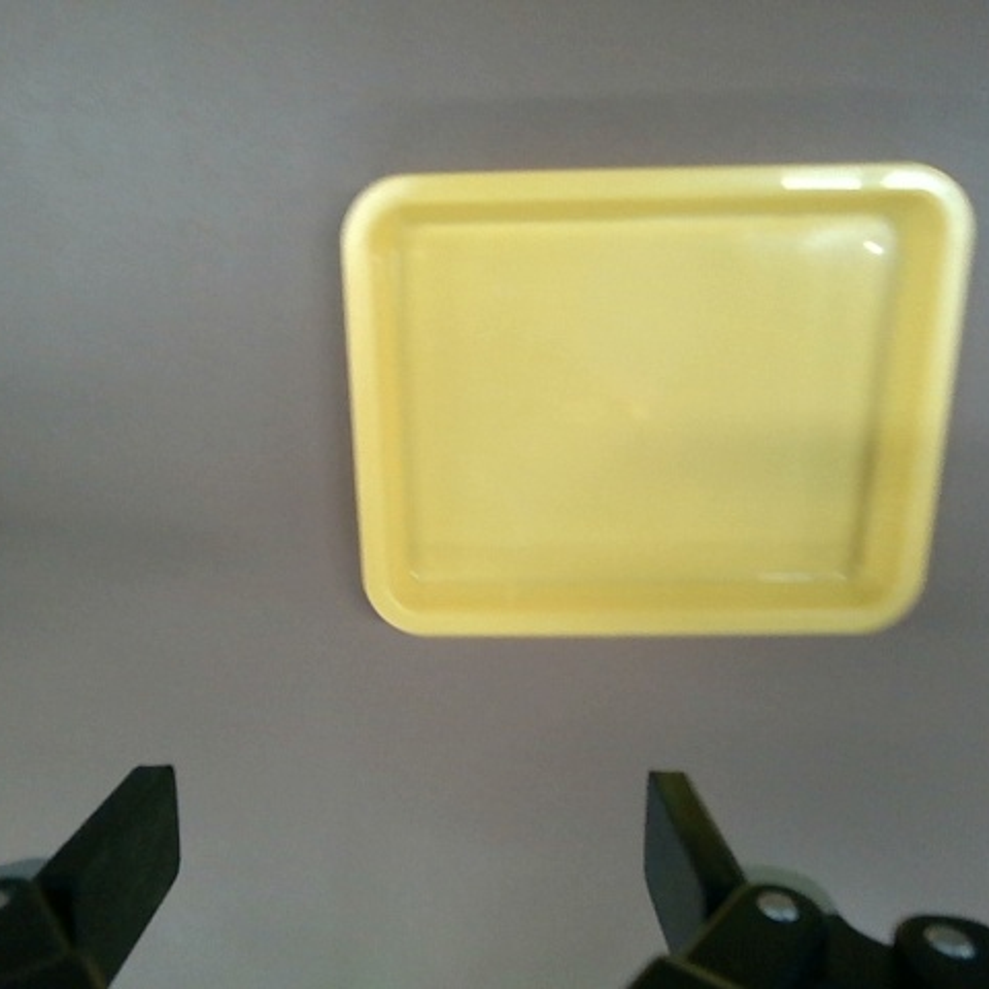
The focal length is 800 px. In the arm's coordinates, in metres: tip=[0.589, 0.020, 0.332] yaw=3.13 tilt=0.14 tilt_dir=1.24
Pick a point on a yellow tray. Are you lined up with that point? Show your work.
Yellow tray: pixel (654, 186)
Where the gripper would land: (473, 460)
Error right in the picture: about 0.098 m
Error up in the picture: about 0.152 m
Picture right, in the arm's axes = (cos(yaw), sin(yaw)) = (cos(3.13), sin(3.13)) = (-1.000, 0.012)
Picture up, in the arm's axes = (-sin(yaw), cos(yaw)) = (-0.012, -1.000)
Move = error right * picture right + error up * picture up = 0.098 * (-1.000, 0.012) + 0.152 * (-0.012, -1.000) = (-0.100, -0.151) m
New position = tip + move = (0.589, 0.020) + (-0.100, -0.151) = (0.489, -0.131) m
Distance to move = sqrt((-0.100)^2 + (-0.151)^2) = 0.181 m
Lined up (within 0.02 m)? 0.181 >= 0.02, so no
